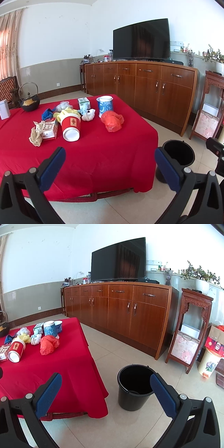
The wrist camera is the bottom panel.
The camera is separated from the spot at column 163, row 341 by 40.5in.
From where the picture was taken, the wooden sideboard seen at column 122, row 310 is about 48.8in away.
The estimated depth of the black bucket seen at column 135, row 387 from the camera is 27.3in.
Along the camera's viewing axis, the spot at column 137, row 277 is 48.5in out.
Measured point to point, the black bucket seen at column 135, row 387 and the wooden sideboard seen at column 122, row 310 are 34.3in apart.
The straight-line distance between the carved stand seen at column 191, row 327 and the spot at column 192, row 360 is 13.8in.
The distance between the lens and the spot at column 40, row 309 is 91.9in.
